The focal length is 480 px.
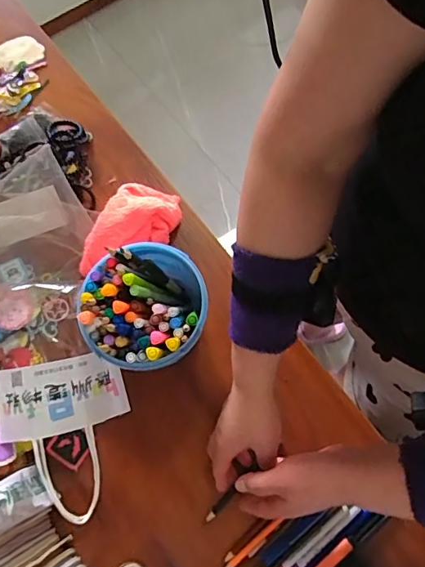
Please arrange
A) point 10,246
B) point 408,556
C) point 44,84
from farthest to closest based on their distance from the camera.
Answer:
point 44,84
point 10,246
point 408,556

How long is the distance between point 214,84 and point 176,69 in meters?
0.218

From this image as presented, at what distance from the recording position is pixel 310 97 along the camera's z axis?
0.307 meters

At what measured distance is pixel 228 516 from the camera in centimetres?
57.3

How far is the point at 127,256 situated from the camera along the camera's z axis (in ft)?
1.699

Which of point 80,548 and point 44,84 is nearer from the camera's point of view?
point 80,548

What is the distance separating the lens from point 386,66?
0.269 metres

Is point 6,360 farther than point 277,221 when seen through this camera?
Yes

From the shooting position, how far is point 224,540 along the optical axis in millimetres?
565

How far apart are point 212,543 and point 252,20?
7.082 ft

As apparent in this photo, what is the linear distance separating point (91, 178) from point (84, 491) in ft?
1.317

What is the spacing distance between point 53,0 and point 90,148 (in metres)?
1.210

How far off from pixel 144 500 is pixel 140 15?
1817 millimetres

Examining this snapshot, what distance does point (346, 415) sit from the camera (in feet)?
1.957

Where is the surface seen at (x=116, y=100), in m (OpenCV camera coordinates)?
(-0.415, -0.795, 2.040)

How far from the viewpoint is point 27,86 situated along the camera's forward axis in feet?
2.350

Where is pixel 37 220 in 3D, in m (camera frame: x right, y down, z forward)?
(-0.224, -0.082, 0.621)

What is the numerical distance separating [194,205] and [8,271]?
0.865 metres

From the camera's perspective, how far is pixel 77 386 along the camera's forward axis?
1.818 ft

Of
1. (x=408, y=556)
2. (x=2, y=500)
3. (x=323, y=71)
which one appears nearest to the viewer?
(x=323, y=71)

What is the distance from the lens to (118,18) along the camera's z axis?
1.779 m

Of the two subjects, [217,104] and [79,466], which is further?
[217,104]

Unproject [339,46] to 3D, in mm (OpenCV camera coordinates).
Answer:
(76, -142, 274)
